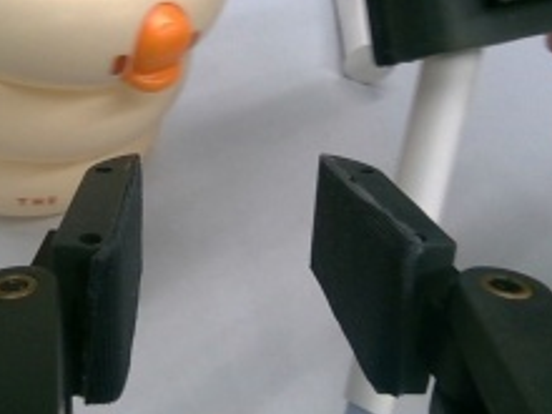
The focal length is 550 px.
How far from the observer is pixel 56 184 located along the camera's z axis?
0.509 feet

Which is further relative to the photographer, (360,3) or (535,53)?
(535,53)

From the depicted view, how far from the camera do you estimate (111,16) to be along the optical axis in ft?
0.359

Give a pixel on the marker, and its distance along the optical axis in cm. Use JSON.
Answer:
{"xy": [435, 134], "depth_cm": 13.3}

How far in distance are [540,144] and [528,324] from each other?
32.0 cm

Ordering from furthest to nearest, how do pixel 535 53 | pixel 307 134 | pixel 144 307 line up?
pixel 535 53
pixel 307 134
pixel 144 307

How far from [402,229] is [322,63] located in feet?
0.743

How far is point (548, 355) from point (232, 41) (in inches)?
9.15

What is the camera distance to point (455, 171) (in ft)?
0.993

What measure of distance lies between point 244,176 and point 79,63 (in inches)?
4.80

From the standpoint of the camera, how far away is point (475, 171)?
0.312m

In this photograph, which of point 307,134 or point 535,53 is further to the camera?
point 535,53

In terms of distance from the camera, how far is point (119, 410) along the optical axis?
0.524 ft

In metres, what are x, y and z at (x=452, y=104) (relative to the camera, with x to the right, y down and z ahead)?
(0.040, -0.024, 0.132)

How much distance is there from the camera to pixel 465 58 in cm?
13.2

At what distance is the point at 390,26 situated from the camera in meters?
0.135

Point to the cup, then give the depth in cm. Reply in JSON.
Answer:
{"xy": [11, 58], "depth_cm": 10.8}

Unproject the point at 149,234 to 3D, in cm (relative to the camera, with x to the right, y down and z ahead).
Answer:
(-4.6, 1.0, 19.4)

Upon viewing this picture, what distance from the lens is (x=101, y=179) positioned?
0.094 meters
